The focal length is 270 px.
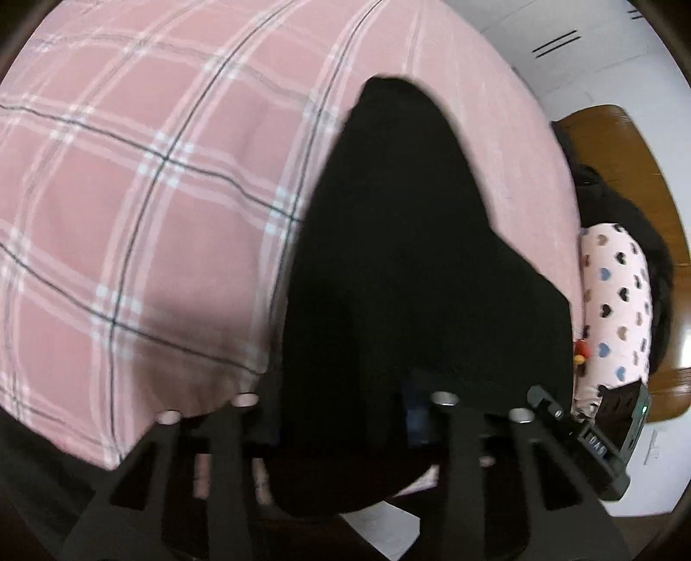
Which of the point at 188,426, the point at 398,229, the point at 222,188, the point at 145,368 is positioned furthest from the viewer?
the point at 398,229

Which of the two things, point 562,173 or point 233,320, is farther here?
point 562,173

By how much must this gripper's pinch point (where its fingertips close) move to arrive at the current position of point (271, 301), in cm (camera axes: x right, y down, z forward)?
(-3.9, -2.3, 1.0)

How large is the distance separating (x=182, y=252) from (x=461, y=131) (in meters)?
0.34

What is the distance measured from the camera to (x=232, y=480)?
0.151 feet

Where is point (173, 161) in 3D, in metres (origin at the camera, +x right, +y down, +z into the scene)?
(-0.098, -0.068, 0.119)

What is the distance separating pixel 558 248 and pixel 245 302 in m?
0.63

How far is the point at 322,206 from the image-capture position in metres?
0.16

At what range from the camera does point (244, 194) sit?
0.14 metres

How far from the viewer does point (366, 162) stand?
173 mm

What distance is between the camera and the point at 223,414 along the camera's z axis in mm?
72

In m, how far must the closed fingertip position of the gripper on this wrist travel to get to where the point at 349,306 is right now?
0.02

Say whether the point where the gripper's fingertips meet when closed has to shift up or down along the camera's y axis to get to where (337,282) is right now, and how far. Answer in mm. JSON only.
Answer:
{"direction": "up", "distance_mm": 34}

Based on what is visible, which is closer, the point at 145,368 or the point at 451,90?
the point at 145,368

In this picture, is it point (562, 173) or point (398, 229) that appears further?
point (562, 173)

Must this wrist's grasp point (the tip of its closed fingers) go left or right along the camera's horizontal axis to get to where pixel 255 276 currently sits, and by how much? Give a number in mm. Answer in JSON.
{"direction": "left", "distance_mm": 48}

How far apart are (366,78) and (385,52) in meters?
0.10

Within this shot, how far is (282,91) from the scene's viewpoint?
16.2 cm

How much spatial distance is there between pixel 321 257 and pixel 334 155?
0.267 ft

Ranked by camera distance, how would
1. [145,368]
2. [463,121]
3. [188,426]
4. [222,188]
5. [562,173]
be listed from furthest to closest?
[562,173]
[463,121]
[222,188]
[145,368]
[188,426]

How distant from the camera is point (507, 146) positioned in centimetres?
38.1

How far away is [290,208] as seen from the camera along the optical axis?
0.15 metres

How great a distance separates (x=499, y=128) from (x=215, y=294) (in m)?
0.53

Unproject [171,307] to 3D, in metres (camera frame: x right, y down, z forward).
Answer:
(-0.087, 0.014, 0.113)

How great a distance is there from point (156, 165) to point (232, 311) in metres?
0.10

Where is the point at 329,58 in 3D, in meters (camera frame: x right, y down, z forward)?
(-0.014, -0.217, 0.194)

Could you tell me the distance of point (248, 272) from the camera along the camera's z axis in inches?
5.37
